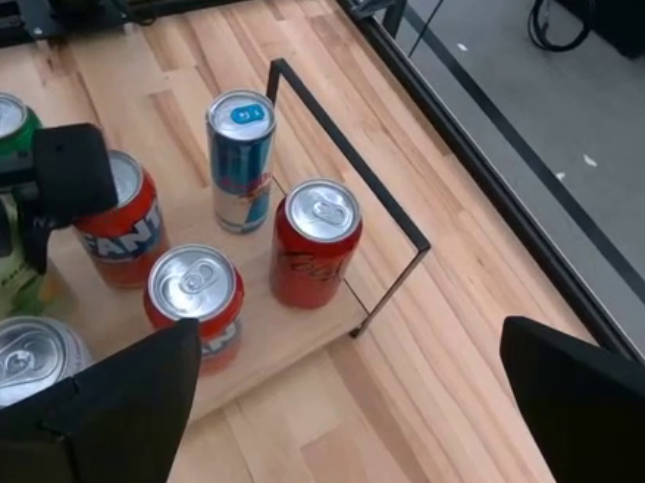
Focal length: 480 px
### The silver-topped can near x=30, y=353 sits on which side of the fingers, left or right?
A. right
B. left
B

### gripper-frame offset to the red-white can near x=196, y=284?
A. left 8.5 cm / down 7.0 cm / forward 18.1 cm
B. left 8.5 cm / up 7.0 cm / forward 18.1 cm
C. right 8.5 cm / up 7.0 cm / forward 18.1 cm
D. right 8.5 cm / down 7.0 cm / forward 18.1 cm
A

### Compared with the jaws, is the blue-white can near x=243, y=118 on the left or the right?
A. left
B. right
A

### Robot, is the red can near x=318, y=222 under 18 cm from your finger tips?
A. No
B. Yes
A

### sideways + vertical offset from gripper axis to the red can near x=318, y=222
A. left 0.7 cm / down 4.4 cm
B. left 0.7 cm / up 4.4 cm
A

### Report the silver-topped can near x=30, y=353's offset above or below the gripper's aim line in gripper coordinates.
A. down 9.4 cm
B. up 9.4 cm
A

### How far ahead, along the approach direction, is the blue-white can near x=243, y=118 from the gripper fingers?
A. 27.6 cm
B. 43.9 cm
A

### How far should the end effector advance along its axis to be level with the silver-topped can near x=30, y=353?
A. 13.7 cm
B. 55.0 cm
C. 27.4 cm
A

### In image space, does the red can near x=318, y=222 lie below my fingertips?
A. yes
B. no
B

